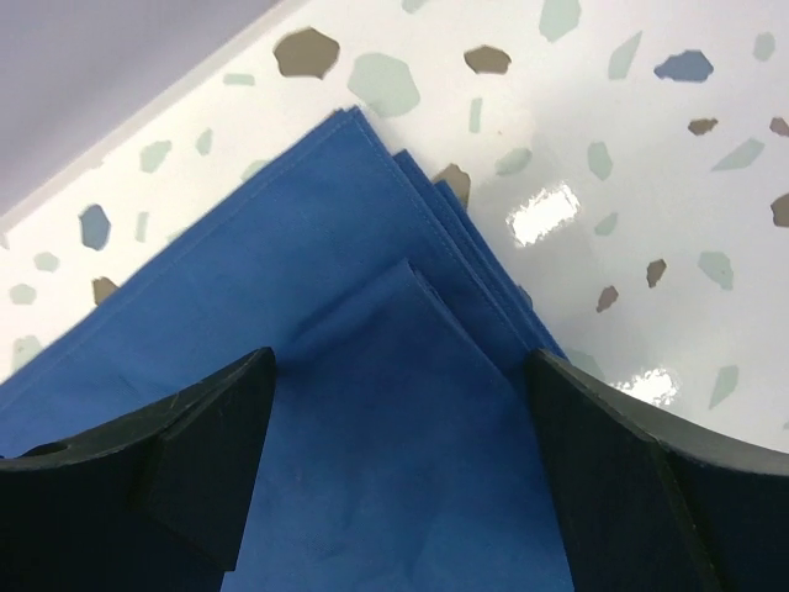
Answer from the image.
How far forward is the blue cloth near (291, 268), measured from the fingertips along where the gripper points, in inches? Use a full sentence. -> Only counting the approach direction, the blue cloth near (291, 268) is forward of the fingertip plane by 1.1in.
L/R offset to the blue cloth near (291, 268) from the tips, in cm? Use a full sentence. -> Measured sideways from the fingers, the position of the blue cloth near (291, 268) is 3.5cm to the left.
